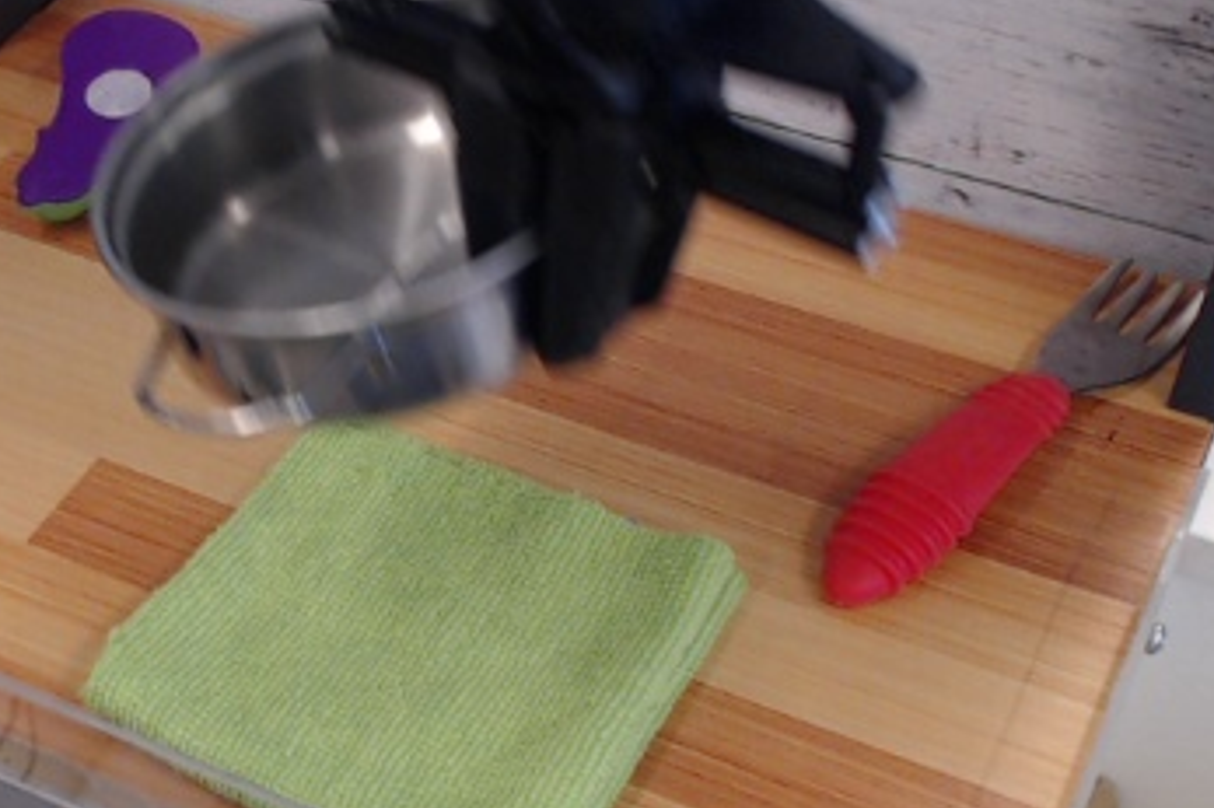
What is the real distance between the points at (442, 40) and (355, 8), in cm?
1.8
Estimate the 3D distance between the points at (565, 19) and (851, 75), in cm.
4.3
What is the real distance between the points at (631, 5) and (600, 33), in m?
0.007
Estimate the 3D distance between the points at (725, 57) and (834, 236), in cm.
3.2
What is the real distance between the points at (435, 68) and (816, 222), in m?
0.071
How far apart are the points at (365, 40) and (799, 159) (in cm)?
8.0
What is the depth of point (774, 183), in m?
0.321
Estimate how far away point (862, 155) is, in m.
0.312
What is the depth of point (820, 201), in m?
0.317
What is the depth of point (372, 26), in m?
0.357
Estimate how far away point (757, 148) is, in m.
0.323
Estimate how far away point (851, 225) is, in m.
0.316
